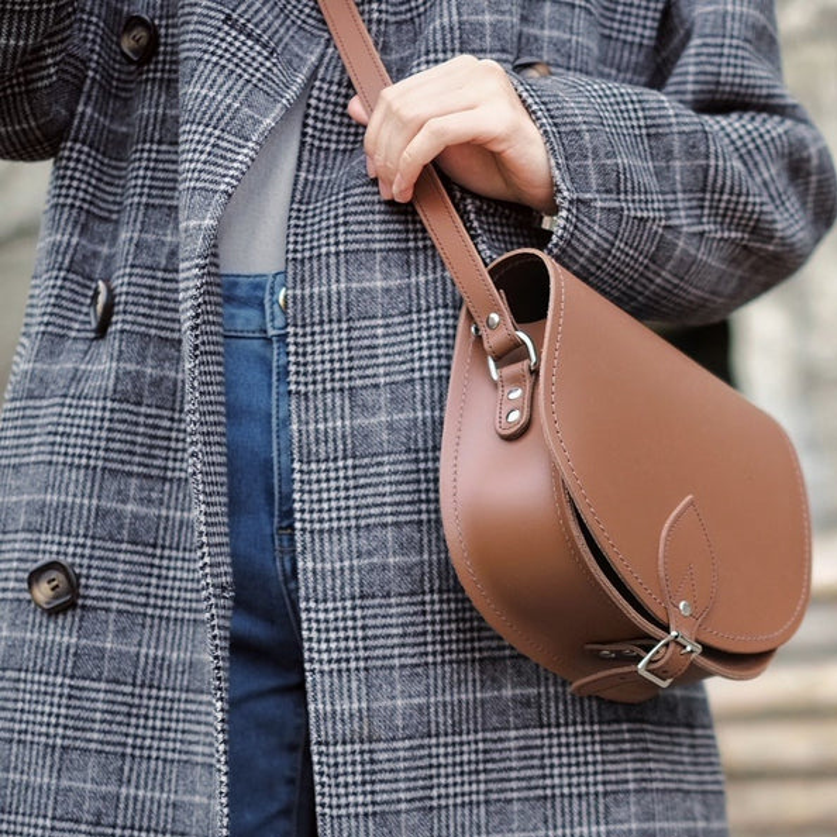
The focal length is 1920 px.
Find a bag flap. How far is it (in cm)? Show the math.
Location: (664, 462)
Opposite edges: (517, 254), (791, 634)
Apparent size = √((791 - 517)² + (634 - 254)²) = 468 px
Physical size ≈ 23.0 cm
Depth = focal length × physical size / apparent size = 1920 × 23.0 / 468 = 94.4 cm
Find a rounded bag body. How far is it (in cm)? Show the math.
Location: (619, 499)
Opposite edges: (492, 267), (746, 677)
Apparent size = √((746 - 492)² + (677 - 267)²) = 482 px
Physical size ≈ 23.0 cm
Depth = focal length × physical size / apparent size = 1920 × 23.0 / 482 = 91.6 cm
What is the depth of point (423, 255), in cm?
98.4
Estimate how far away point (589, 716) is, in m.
0.985
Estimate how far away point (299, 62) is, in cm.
100.0
